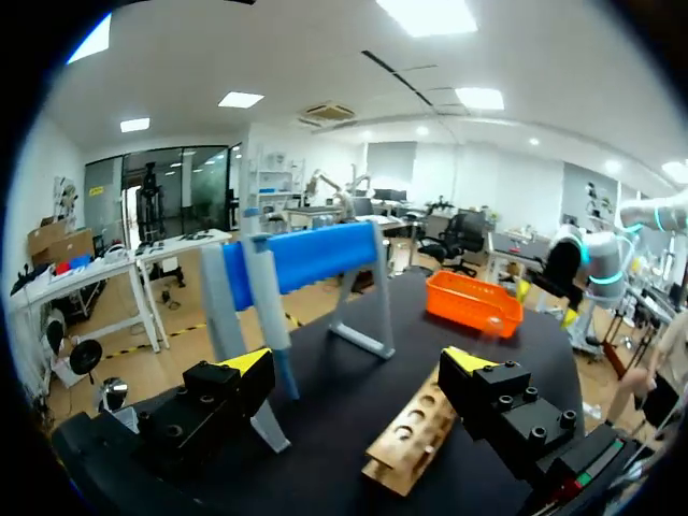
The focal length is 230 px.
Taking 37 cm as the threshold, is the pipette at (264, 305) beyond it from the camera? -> No.
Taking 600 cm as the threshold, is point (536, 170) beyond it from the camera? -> No.
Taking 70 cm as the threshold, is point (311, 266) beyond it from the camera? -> No.
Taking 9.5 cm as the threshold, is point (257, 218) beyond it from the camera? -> Yes.
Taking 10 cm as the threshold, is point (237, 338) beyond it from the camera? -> Yes.
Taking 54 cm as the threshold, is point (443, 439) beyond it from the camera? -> No.
